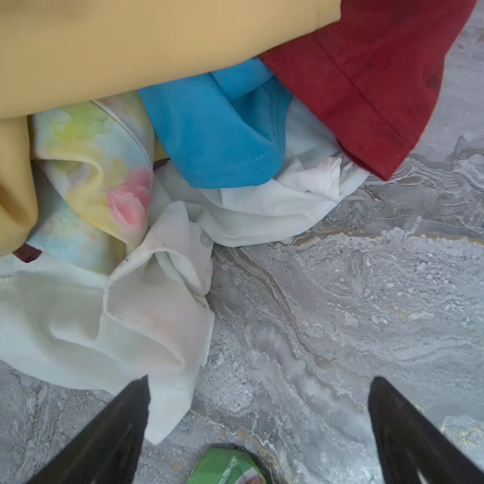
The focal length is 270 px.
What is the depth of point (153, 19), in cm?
12.1
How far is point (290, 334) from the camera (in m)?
0.198
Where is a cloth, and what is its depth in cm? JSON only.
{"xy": [218, 134], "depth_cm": 15.6}
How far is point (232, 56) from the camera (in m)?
0.140
